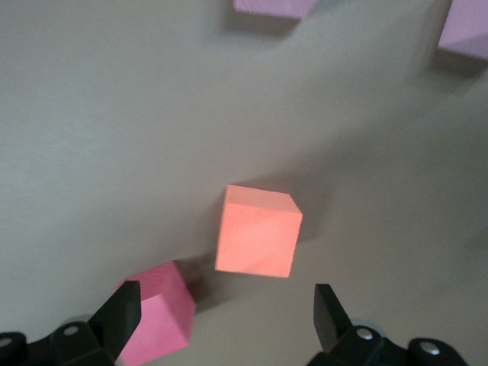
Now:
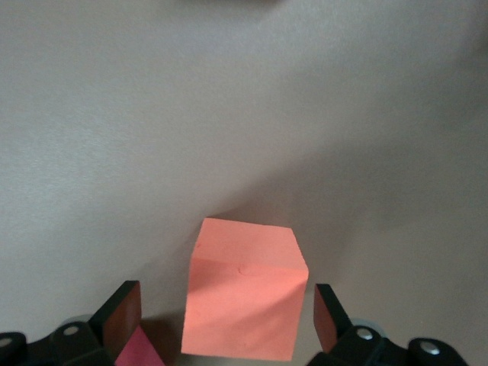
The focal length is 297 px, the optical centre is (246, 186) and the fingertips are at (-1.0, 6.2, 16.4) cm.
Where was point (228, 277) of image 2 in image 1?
[250, 217]
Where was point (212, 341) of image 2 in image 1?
[238, 261]
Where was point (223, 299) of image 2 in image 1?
[247, 231]
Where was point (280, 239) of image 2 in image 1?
[282, 198]
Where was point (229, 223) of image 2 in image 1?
[247, 188]
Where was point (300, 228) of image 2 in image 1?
[295, 193]
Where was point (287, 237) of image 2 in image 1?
[287, 198]
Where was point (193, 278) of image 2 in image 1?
[227, 217]
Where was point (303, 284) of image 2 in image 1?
[298, 223]
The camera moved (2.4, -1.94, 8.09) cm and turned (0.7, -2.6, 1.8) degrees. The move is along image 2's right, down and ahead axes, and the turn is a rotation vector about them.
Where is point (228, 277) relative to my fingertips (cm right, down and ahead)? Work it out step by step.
In image 1: (250, 217)
Lens distortion: small
With the camera's turn undone = (250, 217) rotated by (-0.7, 2.6, -1.8) degrees = (265, 220)
Disparity in y = 220 - 277 = -57 px
Pixels from centre = 220 - 186 = 34 px
Depth = (focal length * move down - pixels from centre * move ahead) / disparity = (297 * (-1.94) - 34 * 8.09) / (-57) = (-576.18 - 275.06) / (-57) = -851.24 / (-57) = 14.9 cm
Right of the camera = (x - centre x) * depth / focal length = (228 - 246) * 14.9 / 297 = -0.9 cm
Down from the camera = (y - centre y) * depth / focal length = (277 - 186) * 14.9 / 297 = 4.6 cm
From the fingertips = (right, down, depth) - fingertips = (-0.9, 4.6, 14.9) - (-1.0, 6.2, 16.4) = (0.1, -1.6, -1.5) cm
Between the fingers? maybe
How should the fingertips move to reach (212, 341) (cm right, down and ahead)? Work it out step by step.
In image 1: (238, 261)
Lens distortion: small
With the camera's turn undone = (238, 261) rotated by (-0.7, 2.6, -1.8) degrees = (254, 265)
Disparity in y = 265 - 341 = -76 px
Pixels from centre = 265 - 186 = 79 px
Depth = (focal length * move down - pixels from centre * move ahead) / disparity = (297 * (-1.94) - 79 * 8.09) / (-76) = (-576.18 - 639.11) / (-76) = -1215.29 / (-76) = 16.0 cm
Right of the camera = (x - centre x) * depth / focal length = (212 - 246) * 16.0 / 297 = -1.8 cm
Down from the camera = (y - centre y) * depth / focal length = (341 - 186) * 16.0 / 297 = 8.4 cm
From the fingertips = (right, down, depth) - fingertips = (-1.8, 8.4, 16.0) - (-1.0, 6.2, 16.4) = (-0.8, 2.2, -0.4) cm
Between the fingers? no
